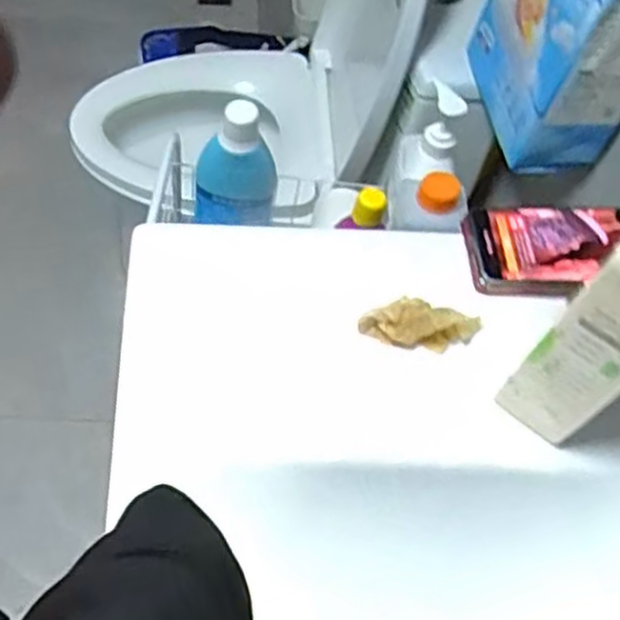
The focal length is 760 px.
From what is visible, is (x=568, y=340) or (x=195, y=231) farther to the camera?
(x=195, y=231)

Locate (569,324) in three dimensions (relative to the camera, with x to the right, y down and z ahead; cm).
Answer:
(15.0, 0.6, 49.2)

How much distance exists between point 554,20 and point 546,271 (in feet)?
1.080

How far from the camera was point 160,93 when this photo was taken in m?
1.332

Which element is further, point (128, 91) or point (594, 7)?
point (128, 91)

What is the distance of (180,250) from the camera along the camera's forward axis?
63.4 centimetres

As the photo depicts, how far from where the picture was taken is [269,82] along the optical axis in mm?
1349

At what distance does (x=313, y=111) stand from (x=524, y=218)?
78.0 centimetres

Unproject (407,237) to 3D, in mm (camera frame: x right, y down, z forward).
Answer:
(76, -63, 658)

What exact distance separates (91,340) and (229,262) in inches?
32.95

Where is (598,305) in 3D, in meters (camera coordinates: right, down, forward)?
(0.156, -0.005, 0.461)

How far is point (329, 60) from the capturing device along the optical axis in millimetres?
1326

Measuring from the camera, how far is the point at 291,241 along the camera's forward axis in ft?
2.137

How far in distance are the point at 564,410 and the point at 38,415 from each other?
1.078 metres

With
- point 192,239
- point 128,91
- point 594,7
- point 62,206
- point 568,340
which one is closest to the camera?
point 568,340

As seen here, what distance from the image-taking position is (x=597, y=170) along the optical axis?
3.003ft

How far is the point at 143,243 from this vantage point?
0.612 meters

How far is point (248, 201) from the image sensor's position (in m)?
0.907

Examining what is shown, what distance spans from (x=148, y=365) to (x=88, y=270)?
2.847ft

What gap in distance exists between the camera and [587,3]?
0.780m

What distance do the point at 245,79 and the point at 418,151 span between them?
22.92 inches

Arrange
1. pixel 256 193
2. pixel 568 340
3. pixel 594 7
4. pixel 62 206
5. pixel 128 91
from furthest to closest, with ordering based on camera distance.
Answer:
1. pixel 62 206
2. pixel 128 91
3. pixel 256 193
4. pixel 594 7
5. pixel 568 340
